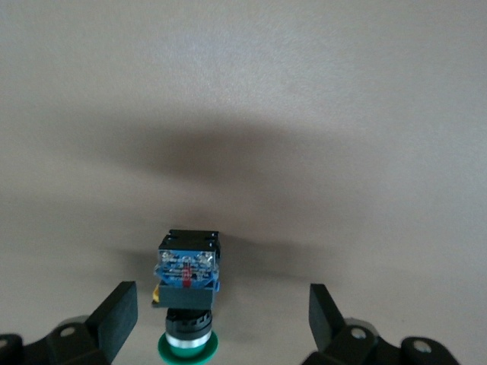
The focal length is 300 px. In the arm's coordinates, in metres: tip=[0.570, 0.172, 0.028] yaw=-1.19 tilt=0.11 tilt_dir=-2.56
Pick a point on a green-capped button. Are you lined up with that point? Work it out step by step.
Green-capped button: at (188, 304)
Where the gripper would land: (227, 262)
Offset right in the picture ≈ -0.022 m
Offset up in the picture ≈ -0.012 m
Picture right, in the arm's axes = (cos(yaw), sin(yaw)) = (cos(-1.19), sin(-1.19)) = (0.372, -0.928)
Picture up, in the arm's axes = (-sin(yaw), cos(yaw)) = (0.928, 0.372)
Move = offset right · picture right + offset up · picture up = -0.022 · (0.372, -0.928) + (-0.012) · (0.928, 0.372) = (-0.019, 0.016) m
New position = tip + move = (0.570, 0.172) + (-0.019, 0.016) = (0.551, 0.188) m
Length of the move = √((-0.019)² + 0.016²) = 0.025 m
Lined up (within 0.02 m)? 0.025 ≥ 0.02, so no
